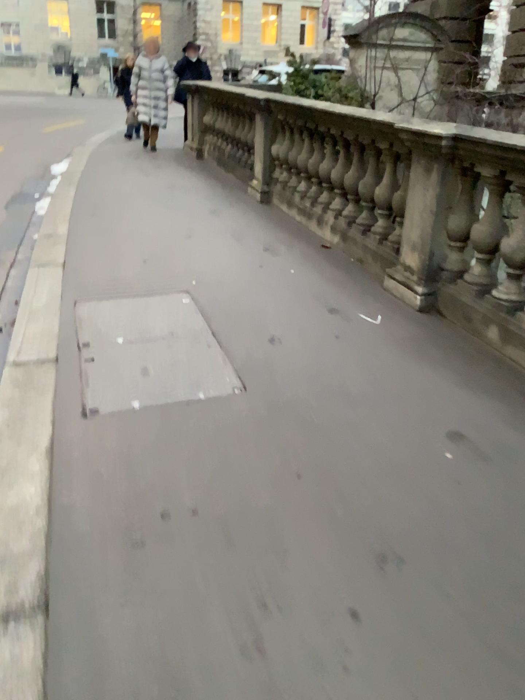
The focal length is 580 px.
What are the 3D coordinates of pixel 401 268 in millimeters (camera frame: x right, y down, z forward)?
(938, -496, 3854)

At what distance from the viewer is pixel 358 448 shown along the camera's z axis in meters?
2.29

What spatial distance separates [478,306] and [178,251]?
2324mm

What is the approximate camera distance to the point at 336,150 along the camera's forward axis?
4.83 metres

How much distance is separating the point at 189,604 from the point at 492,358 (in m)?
2.12

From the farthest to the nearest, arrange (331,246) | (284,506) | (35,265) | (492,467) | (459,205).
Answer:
1. (331,246)
2. (35,265)
3. (459,205)
4. (492,467)
5. (284,506)

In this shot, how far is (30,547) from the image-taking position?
5.93 feet

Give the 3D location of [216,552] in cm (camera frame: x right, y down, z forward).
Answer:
(-14, 65, 179)

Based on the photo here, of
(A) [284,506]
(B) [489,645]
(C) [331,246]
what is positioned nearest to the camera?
(B) [489,645]

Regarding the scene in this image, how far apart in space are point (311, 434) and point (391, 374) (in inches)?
26.5

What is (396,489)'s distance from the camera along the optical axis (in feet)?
6.80

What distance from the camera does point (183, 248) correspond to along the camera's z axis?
4.59 meters

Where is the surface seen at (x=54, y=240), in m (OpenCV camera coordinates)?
(-1.74, -0.85, 4.85)

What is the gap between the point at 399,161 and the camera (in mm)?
3912

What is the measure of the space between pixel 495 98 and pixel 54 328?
10.1ft

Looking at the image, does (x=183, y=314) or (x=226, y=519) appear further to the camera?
(x=183, y=314)

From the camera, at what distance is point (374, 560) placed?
1774 millimetres

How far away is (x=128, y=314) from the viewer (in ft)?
11.4

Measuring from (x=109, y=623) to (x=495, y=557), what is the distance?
45.9 inches

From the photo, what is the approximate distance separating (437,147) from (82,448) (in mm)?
2532

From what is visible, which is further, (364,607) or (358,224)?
(358,224)

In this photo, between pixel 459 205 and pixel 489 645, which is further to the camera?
pixel 459 205

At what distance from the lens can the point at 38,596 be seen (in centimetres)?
164
